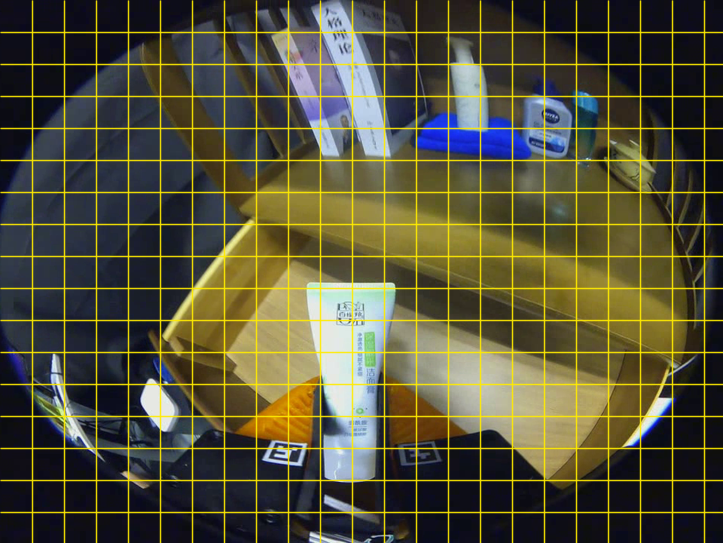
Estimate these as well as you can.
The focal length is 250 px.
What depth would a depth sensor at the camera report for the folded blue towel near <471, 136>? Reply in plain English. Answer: About 0.218 m.
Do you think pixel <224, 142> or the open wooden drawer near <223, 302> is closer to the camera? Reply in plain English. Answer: It looks like pixel <224, 142> is nearer.
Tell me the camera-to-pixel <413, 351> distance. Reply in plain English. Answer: Maybe 0.233 m.
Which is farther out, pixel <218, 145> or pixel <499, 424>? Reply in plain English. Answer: The farther one is pixel <218, 145>.
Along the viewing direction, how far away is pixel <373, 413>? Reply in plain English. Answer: About 0.108 m from the camera.
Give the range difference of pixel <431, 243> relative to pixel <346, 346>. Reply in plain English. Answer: Roughly 0.055 m farther from the camera.
